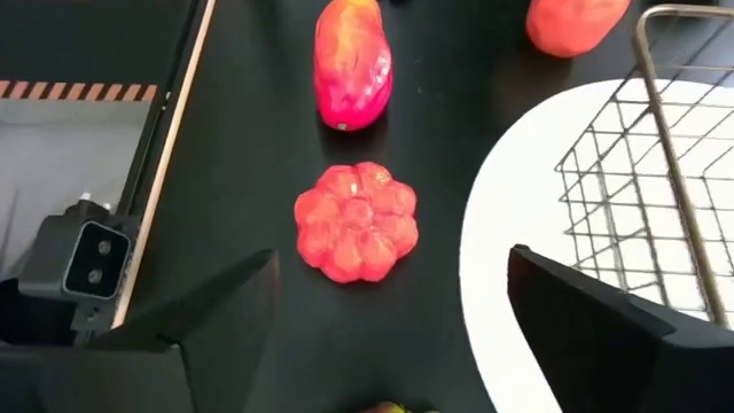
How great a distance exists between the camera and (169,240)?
0.840 ft

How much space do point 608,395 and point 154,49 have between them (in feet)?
1.218

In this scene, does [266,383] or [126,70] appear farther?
[126,70]

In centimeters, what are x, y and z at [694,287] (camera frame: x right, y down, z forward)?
(23.0, 5.8, 25.7)

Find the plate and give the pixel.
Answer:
(515, 238)

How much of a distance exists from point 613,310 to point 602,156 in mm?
225

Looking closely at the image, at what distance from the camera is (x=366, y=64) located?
0.845 ft

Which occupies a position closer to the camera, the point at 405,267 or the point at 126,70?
the point at 405,267

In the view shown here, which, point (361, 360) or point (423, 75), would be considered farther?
point (423, 75)

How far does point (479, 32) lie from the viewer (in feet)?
1.108

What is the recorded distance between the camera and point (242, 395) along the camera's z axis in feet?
0.271

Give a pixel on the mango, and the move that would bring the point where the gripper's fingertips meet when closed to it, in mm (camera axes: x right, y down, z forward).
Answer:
(352, 62), offset (-19, -116, 146)

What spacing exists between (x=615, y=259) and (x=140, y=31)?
0.422 meters

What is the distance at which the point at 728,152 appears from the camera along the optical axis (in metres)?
0.294

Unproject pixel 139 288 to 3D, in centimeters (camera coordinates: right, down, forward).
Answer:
(-14.8, 5.5, 24.4)

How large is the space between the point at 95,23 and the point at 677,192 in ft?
1.427

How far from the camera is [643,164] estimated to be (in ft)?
0.965

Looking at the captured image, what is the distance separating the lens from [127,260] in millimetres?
245

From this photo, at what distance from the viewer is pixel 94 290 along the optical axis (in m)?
0.220
